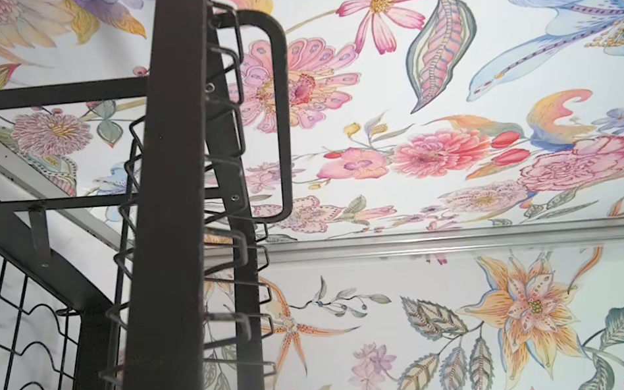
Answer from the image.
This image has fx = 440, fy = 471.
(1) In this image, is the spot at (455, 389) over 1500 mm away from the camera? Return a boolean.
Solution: false
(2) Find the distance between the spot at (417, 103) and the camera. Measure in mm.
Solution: I'd estimate 497 mm.
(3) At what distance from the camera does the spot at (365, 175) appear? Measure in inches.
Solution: Depth: 25.5 in.
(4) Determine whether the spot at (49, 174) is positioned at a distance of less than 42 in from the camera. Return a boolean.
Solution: true
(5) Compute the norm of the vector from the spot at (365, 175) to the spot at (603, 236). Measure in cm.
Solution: roughly 54.0 cm
